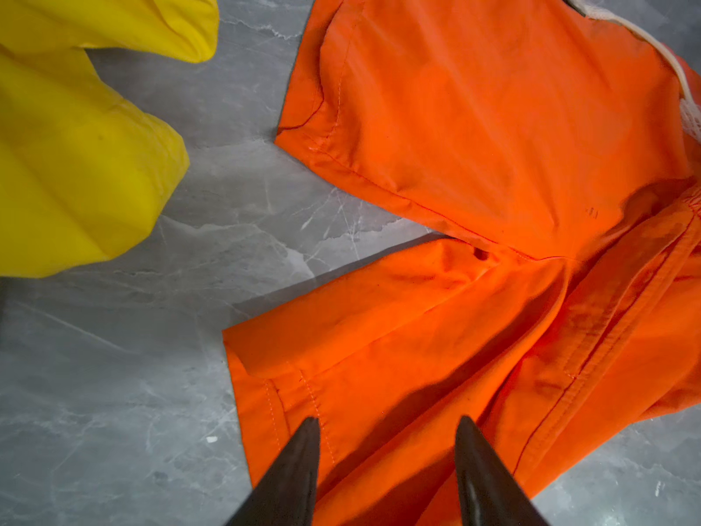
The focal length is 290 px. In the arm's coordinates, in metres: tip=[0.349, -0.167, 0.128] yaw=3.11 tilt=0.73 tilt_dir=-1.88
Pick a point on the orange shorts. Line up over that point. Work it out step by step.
Orange shorts: at (609, 287)
Spot straight below the gripper: (347, 384)
Error right in the picture ≈ 0.206 m
Error up in the picture ≈ 0.066 m
Picture right, in the arm's axes = (cos(yaw), sin(yaw)) = (cos(3.11), sin(3.11)) = (-1.000, 0.032)
Picture up, in the arm's axes = (-sin(yaw), cos(yaw)) = (-0.032, -1.000)
Move = error right · picture right + error up · picture up = 0.206 · (-1.000, 0.032) + 0.066 · (-0.032, -1.000) = (-0.208, -0.059) m
Target = tip + move = (0.349, -0.167) + (-0.208, -0.059) = (0.141, -0.226) m
Length of the move = √((-0.208)² + (-0.059)²) = 0.216 m
Lined up before moving (within 0.02 m)? 0.216 ≥ 0.02, so no
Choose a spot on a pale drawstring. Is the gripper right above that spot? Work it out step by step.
Pale drawstring: at (696, 126)
Spot straight below the gripper: (347, 384)
Error right in the picture ≈ 0.356 m
Error up in the picture ≈ 0.230 m
Picture right, in the arm's axes = (cos(yaw), sin(yaw)) = (cos(3.11), sin(3.11)) = (-1.000, 0.032)
Picture up, in the arm's axes = (-sin(yaw), cos(yaw)) = (-0.032, -1.000)
Move = error right · picture right + error up · picture up = 0.356 · (-1.000, 0.032) + 0.230 · (-0.032, -1.000) = (-0.363, -0.219) m
Target = tip + move = (0.349, -0.167) + (-0.363, -0.219) = (-0.014, -0.386) m
Length of the move = √((-0.363)² + (-0.219)²) = 0.424 m
Lined up (within 0.02 m)? 0.424 ≥ 0.02, so no
